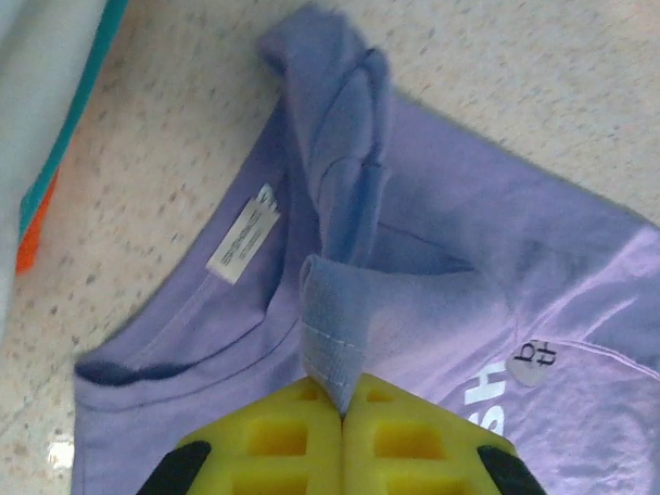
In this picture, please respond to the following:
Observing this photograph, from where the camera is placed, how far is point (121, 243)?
0.609 feet

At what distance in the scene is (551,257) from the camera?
282 mm

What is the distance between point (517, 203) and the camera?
0.891 feet

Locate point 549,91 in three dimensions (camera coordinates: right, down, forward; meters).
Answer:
(0.145, -0.103, 0.273)

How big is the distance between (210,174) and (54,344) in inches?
3.88

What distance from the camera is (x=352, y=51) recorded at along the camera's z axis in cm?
20.0

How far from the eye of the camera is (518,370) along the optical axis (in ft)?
0.935

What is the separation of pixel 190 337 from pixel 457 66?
0.686 feet

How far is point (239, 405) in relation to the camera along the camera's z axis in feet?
0.699

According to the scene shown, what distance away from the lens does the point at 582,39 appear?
0.921 feet

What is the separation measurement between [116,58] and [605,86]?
1.018ft

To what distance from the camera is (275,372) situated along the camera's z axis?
21.8 centimetres

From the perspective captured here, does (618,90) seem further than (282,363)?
Yes

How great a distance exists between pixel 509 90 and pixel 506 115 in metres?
0.016

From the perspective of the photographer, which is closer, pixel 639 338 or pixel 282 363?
pixel 282 363

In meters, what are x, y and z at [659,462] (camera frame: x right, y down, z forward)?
(0.285, 0.187, 0.360)

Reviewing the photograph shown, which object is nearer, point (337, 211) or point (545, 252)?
point (337, 211)
